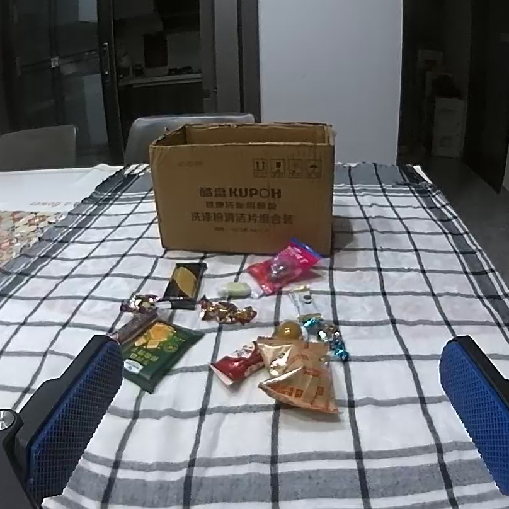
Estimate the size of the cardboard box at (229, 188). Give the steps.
True span ≈ 23.3 cm
Edges: (152, 188), (333, 188)
Span in the image = 333 - 152 = 181 px
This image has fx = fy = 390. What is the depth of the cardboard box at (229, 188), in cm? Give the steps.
Distance = focal length · true span / span in the image = 390 · 23.3 / 181 = 50.2 cm
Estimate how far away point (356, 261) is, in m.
0.502
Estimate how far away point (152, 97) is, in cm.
351.5
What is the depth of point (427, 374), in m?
0.317
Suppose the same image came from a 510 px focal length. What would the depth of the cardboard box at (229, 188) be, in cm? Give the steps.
Distance = focal length · true span / span in the image = 510 · 23.3 / 181 = 65.7 cm
